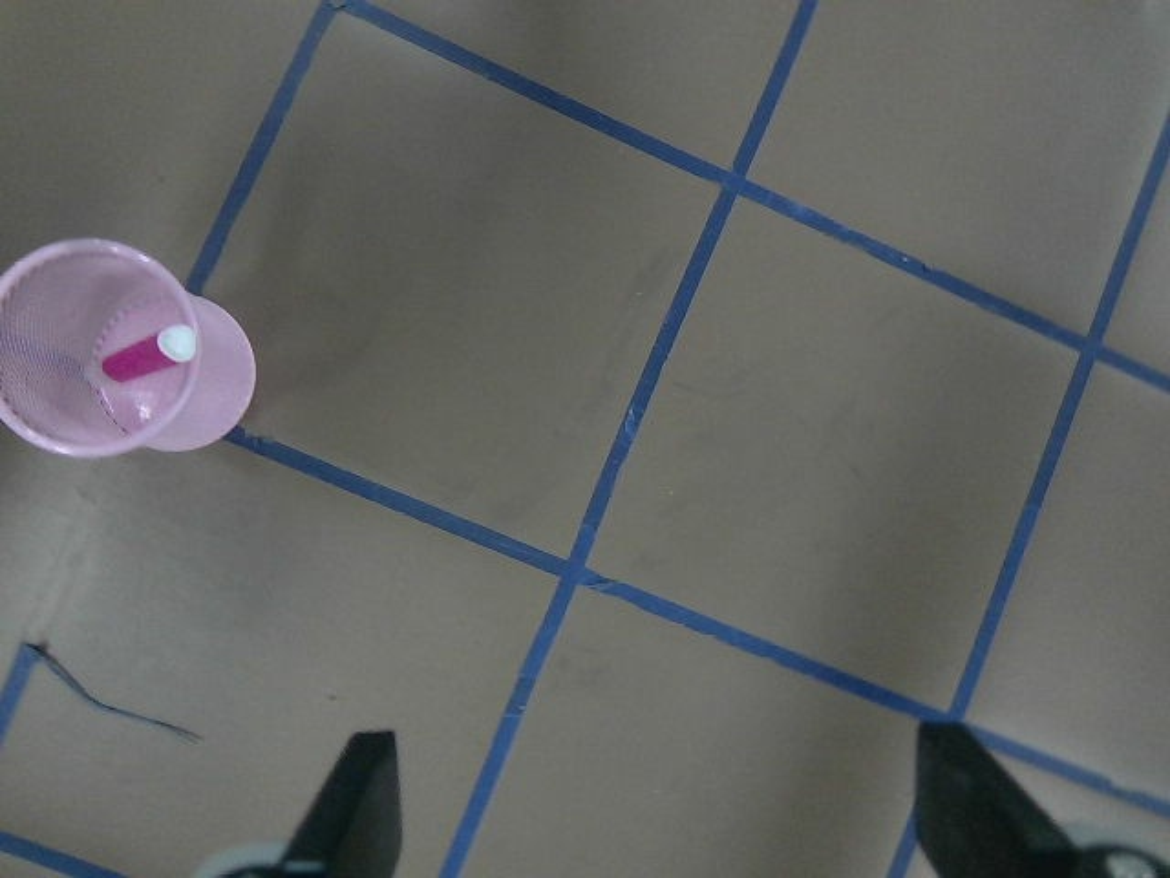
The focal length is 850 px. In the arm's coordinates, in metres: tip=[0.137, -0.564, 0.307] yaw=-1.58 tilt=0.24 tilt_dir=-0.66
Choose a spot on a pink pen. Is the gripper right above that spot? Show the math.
Pink pen: at (169, 348)
Where the gripper would land: (531, 590)
Error right in the picture ≈ -0.155 m
Error up in the picture ≈ 0.114 m
Picture right, in the arm's axes = (cos(yaw), sin(yaw)) = (cos(-1.58), sin(-1.58)) = (-0.009, -1.000)
Picture up, in the arm's axes = (-sin(yaw), cos(yaw)) = (1.000, -0.009)
Move = error right * picture right + error up * picture up = -0.155 * (-0.009, -1.000) + 0.114 * (1.000, -0.009) = (0.115, 0.154) m
Goal = tip + move = (0.137, -0.564) + (0.115, 0.154) = (0.252, -0.410) m
Distance to move = sqrt(0.115^2 + 0.154^2) = 0.192 m
Lined up (within 0.02 m)? 0.192 >= 0.02, so no
